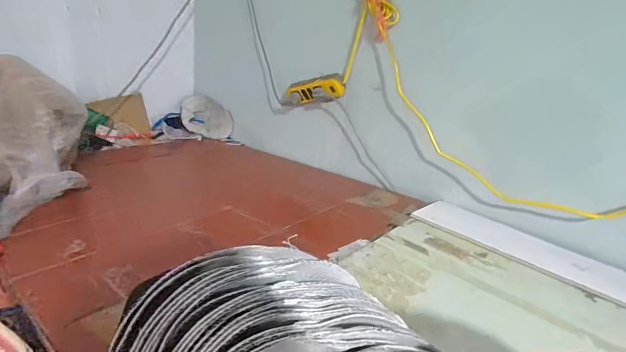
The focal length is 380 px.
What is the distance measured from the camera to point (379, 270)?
647 mm

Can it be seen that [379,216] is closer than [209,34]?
Yes

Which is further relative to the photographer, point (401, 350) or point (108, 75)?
point (108, 75)

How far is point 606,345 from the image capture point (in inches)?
21.27

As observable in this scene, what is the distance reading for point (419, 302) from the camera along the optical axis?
1.915 feet

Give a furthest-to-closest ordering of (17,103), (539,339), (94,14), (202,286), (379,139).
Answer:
1. (94,14)
2. (379,139)
3. (17,103)
4. (539,339)
5. (202,286)

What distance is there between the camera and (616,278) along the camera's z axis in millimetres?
737

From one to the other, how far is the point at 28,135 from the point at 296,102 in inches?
25.26

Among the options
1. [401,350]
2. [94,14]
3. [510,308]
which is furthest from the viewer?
[94,14]

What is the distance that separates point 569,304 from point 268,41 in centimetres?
99.2

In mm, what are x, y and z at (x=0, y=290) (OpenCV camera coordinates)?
(-462, 168, 557)

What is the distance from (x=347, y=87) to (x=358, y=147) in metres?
0.169

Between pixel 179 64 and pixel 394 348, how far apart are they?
50.53 inches

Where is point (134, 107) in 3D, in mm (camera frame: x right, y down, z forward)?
(-603, -231, 1273)

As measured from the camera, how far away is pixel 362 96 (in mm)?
1011

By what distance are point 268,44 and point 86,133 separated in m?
0.624

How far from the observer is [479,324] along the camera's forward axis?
56.5 centimetres

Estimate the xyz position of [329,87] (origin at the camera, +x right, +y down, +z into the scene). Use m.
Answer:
(0.046, -0.245, 1.041)

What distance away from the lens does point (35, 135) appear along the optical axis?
0.724 m

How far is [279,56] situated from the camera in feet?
3.816

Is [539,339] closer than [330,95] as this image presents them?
Yes

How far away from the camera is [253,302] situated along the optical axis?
0.348m

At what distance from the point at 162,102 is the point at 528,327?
126.0cm
